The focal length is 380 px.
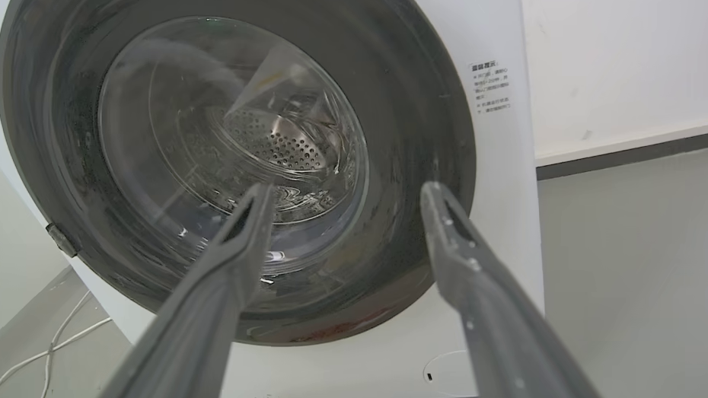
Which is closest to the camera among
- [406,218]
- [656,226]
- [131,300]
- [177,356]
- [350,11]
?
[177,356]

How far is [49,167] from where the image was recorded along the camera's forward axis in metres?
0.400

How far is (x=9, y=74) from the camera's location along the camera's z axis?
34.2 cm

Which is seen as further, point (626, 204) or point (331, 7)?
point (626, 204)

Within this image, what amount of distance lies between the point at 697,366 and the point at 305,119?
659 millimetres

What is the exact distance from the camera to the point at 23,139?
0.378m

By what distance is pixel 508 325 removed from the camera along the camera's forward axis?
0.073 meters

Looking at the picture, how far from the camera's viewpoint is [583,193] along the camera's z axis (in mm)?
941

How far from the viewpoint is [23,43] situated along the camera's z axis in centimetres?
32.6

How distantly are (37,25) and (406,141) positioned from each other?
1.168ft

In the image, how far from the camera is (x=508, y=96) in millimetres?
338

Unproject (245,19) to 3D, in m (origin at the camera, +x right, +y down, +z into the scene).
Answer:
(-0.094, -0.156, 0.311)

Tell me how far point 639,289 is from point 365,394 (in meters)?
0.517

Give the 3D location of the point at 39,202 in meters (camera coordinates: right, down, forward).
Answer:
(-0.368, 0.005, 0.419)

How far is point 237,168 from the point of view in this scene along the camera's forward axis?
1.497 ft

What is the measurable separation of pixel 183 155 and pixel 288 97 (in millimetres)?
161

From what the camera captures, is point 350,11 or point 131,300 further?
point 131,300

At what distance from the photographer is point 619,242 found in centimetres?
78.5

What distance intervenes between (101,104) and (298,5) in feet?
0.814

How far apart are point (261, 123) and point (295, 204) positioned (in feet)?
0.369

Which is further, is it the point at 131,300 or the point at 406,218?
the point at 131,300

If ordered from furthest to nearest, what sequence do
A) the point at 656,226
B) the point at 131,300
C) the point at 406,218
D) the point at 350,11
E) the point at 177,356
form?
the point at 656,226, the point at 131,300, the point at 406,218, the point at 350,11, the point at 177,356

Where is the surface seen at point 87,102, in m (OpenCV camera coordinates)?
(-0.281, -0.101, 0.374)
